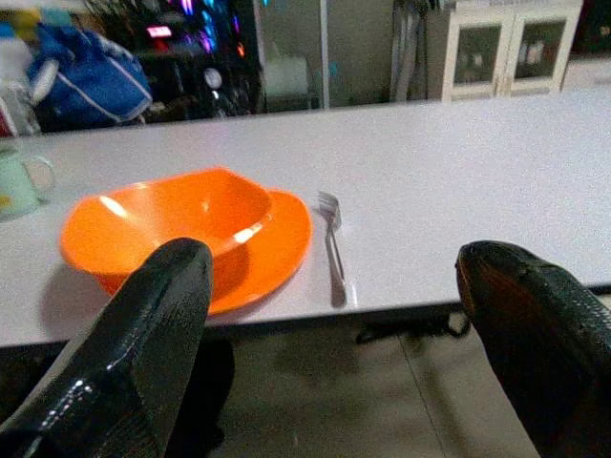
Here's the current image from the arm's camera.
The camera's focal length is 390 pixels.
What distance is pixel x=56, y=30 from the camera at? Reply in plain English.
From the viewpoint of this photo, pixel x=56, y=30 is 90 centimetres away.
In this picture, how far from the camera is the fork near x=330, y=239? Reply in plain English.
From the viewpoint of this photo, the fork near x=330, y=239 is 36 centimetres away.
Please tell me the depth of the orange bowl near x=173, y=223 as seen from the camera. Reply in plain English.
The range from the camera to the orange bowl near x=173, y=223 is 38 centimetres.
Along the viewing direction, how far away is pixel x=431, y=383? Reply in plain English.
From the viewpoint of this photo, pixel x=431, y=383 is 96 centimetres away.
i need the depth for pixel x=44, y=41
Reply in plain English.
In camera coordinates, pixel x=44, y=41 has a depth of 90 centimetres.
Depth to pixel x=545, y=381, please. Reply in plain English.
From where the picture was taken, pixel x=545, y=381 is about 7 centimetres away.
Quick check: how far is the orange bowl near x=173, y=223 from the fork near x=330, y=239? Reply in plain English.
The direct distance between the orange bowl near x=173, y=223 and the fork near x=330, y=239 works out to 16 centimetres.
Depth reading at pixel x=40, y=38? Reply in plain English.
From where the picture was taken, pixel x=40, y=38 is about 90 centimetres away.
